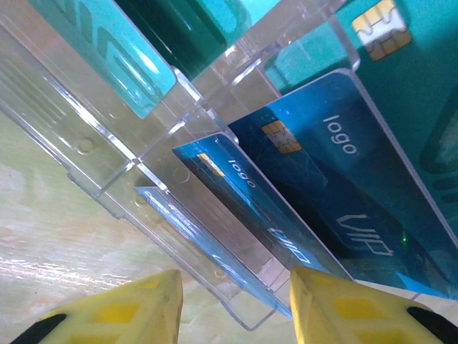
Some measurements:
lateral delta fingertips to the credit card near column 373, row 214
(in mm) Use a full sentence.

The side-to-side move that centers the gripper on the credit card near column 373, row 214 is 40 millimeters right.

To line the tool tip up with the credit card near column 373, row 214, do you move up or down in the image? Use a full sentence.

In this camera frame, the fingers aim at the credit card near column 373, row 214 once they move up.

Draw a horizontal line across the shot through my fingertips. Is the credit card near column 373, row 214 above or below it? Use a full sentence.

The credit card near column 373, row 214 appears above the fingertips in the shot.

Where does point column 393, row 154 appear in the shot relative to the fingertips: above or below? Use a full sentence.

Point column 393, row 154 appears above the fingertips in the shot.

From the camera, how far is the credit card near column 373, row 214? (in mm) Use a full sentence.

The depth at the credit card near column 373, row 214 is 81 millimeters.

